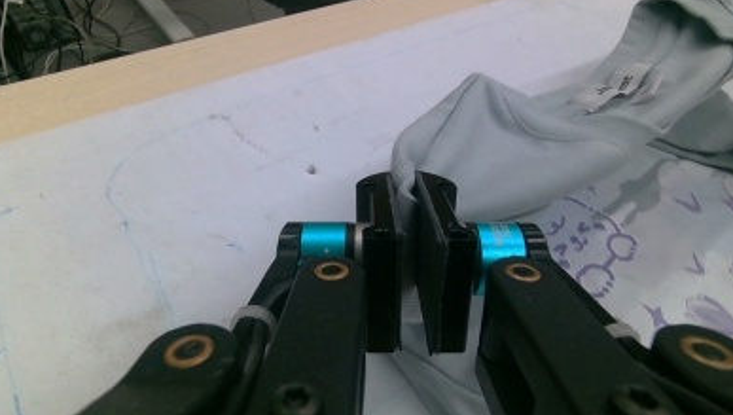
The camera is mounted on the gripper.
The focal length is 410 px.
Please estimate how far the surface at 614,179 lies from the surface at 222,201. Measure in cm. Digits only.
21.2
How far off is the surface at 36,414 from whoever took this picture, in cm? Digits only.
13.9
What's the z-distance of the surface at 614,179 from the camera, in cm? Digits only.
23.0
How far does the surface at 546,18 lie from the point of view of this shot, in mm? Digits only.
364
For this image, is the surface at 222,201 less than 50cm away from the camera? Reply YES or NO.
YES.
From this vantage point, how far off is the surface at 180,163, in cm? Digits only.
21.1
